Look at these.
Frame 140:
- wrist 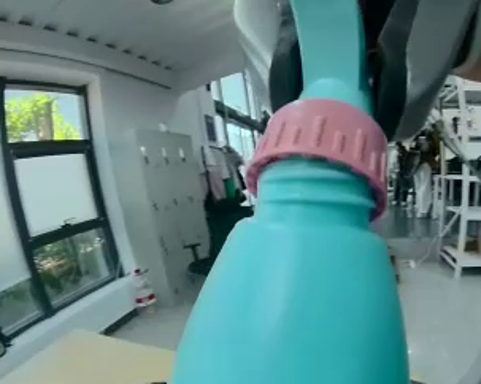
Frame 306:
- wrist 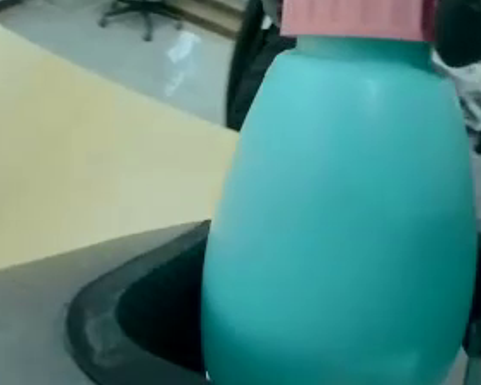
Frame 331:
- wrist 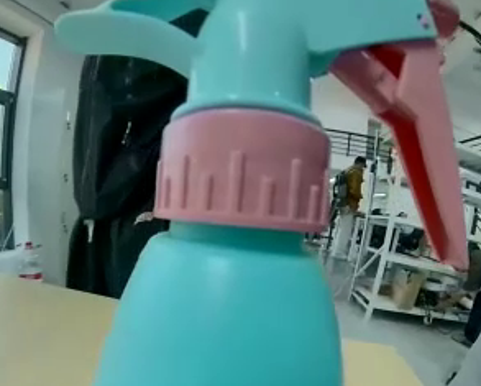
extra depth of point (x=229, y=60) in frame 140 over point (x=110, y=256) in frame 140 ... 0.6 meters
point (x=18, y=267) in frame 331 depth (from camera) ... 1.7 meters
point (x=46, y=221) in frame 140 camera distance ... 2.0 meters
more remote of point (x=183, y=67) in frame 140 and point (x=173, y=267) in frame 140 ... point (x=183, y=67) in frame 140
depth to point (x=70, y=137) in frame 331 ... 2.0 meters
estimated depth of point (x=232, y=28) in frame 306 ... 2.1 meters
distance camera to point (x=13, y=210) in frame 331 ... 2.0 meters
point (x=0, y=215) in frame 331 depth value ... 1.9 meters
